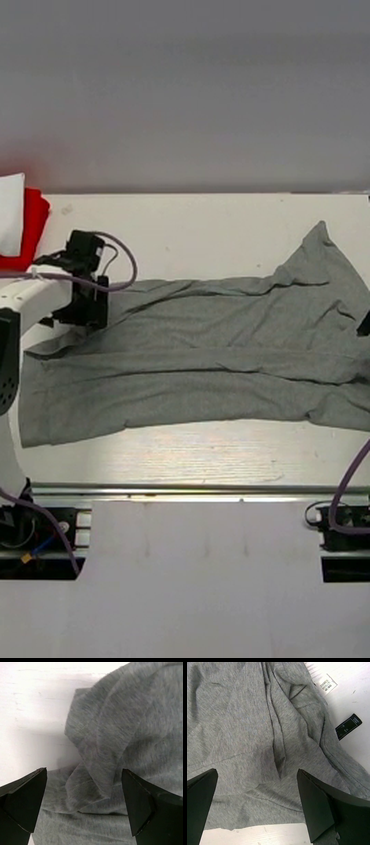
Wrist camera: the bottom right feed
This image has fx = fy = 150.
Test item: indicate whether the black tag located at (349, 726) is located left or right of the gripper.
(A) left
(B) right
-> (B) right
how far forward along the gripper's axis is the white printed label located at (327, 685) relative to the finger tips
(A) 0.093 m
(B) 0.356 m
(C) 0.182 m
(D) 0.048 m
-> (A) 0.093 m
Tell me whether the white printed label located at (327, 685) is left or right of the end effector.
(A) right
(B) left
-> (A) right
